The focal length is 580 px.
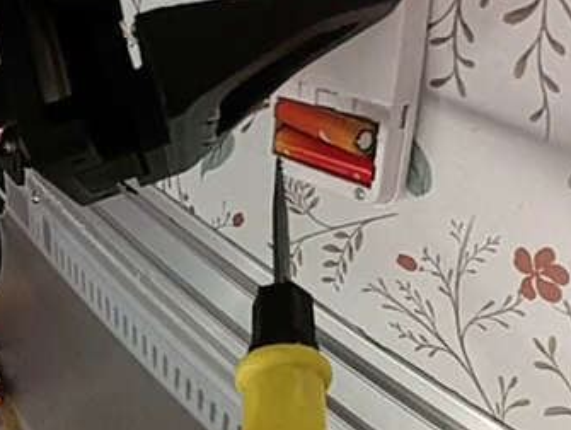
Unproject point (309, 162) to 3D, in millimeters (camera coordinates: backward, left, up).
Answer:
(-197, -8, 18)

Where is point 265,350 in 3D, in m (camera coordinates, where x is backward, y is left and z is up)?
(-0.107, 0.004, -0.025)

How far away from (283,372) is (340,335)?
131 mm

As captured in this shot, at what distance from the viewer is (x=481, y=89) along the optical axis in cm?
16.4

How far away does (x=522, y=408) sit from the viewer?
17.9cm

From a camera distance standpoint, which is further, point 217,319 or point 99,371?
point 99,371

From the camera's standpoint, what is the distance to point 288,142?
0.20 m

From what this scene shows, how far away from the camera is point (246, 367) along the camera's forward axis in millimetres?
107

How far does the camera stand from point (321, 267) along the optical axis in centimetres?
22.9

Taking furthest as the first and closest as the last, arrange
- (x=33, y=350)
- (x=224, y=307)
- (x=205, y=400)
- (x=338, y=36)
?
(x=33, y=350)
(x=205, y=400)
(x=224, y=307)
(x=338, y=36)

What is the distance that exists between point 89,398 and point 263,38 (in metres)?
0.41

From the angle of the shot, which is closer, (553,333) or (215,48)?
(215,48)

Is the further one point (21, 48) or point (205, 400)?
point (205, 400)

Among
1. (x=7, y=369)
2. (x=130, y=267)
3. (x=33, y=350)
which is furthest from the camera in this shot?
(x=7, y=369)

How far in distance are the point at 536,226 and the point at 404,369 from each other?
0.08 meters

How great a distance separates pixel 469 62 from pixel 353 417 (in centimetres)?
15.3

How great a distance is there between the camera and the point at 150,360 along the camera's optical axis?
350 mm

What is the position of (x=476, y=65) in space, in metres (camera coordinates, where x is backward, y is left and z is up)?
(-0.163, -0.057, 0.044)

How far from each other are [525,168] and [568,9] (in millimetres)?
47

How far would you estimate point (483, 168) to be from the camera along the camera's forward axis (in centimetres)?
17.0

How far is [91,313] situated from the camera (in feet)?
1.31

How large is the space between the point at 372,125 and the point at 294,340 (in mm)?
87

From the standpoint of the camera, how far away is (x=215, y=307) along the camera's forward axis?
290 millimetres
